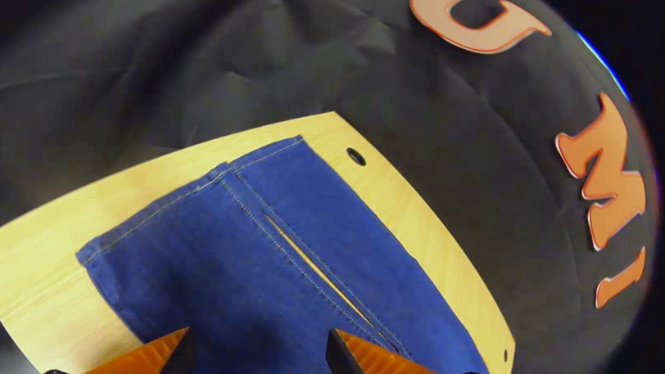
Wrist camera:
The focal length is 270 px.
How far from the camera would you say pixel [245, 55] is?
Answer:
58.6 cm
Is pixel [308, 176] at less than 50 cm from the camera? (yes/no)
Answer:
yes
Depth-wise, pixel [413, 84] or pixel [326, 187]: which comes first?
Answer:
pixel [326, 187]
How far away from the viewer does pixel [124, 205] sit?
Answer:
16.7 cm
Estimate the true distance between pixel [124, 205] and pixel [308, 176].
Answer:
23.2 cm
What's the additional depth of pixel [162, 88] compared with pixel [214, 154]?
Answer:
25.3 cm
